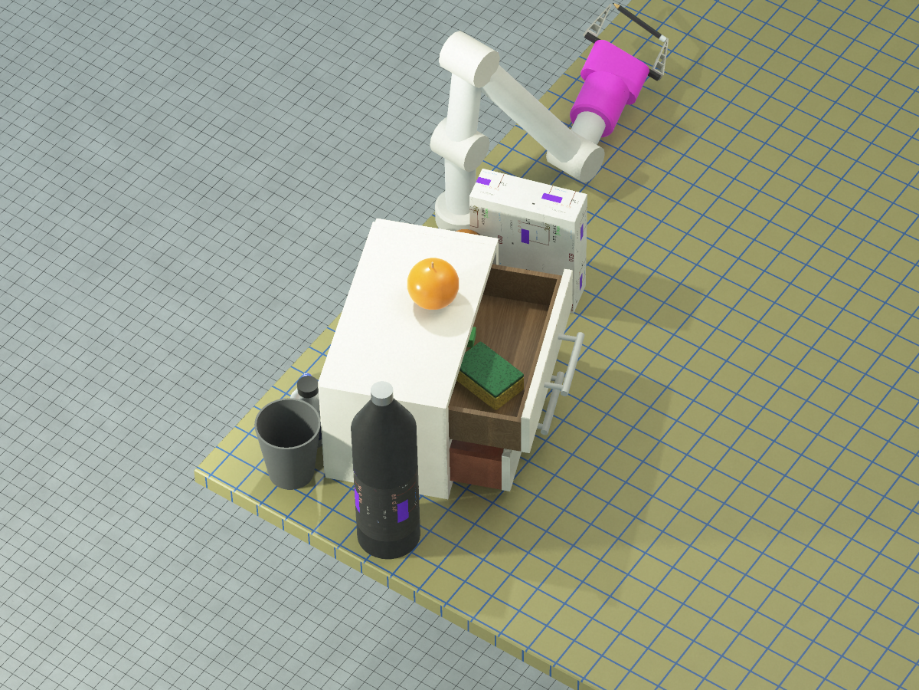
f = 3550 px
Input: Estimate the distance that separates the sponge at column 489, row 376 and the pencil at column 640, row 22. (Unit: metres)
Output: 0.79 meters.
Input: Depth to the sponge at column 489, row 376, please. (Unit: metres)
Output: 4.92 meters.
Input: What's the range from the camera to the box at column 533, row 225, in metres?
Output: 5.07 meters.
Input: Depth estimate for the cup at column 289, row 441, please. (Unit: metres)
Output: 5.00 meters.
Input: If I'm looking through this camera, how far away is the pencil at column 640, row 22, in metres?
Output: 5.45 meters.
Input: Identify the one closer to the camera: the spot at pixel column 904, row 525 or the spot at pixel column 445, row 101.
Output: The spot at pixel column 904, row 525.
